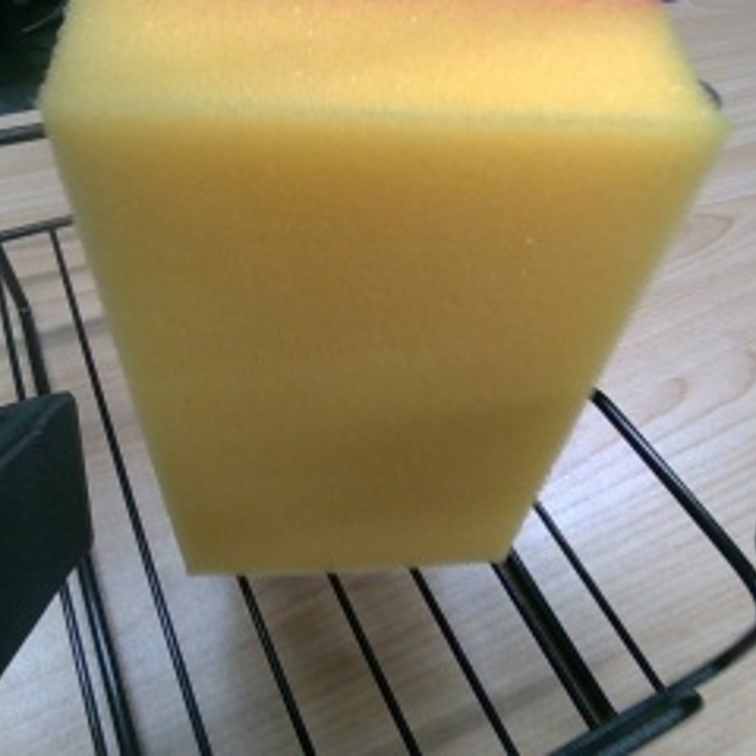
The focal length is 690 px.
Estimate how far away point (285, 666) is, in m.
0.170
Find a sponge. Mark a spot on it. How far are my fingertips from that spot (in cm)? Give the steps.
Where the fingertips would meet: at (411, 423), depth: about 11.4 cm
Sponge: at (363, 285), depth: about 8.2 cm
Ahead = object depth - fingertip depth = 8.2 - 11.4 = -3.2 cm
Right of the fingertips: about -0.8 cm
Down from the fingertips: about -1.9 cm
Straight-line distance = sqrt(ahead^2 + right^2 + down^2) = sqrt((-3.2)^2 + (-0.8)^2 + (-1.9)^2) = 3.8 cm
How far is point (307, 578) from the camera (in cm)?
18.4
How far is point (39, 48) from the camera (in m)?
1.464
